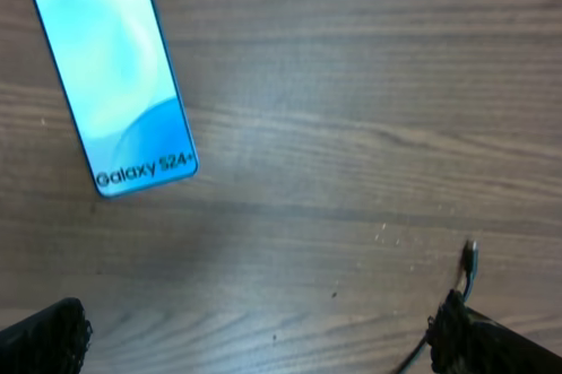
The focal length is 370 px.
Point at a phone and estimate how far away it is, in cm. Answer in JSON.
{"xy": [98, 18], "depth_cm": 24.2}
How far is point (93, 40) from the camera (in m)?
0.243
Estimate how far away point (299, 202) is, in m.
0.293
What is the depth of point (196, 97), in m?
0.269
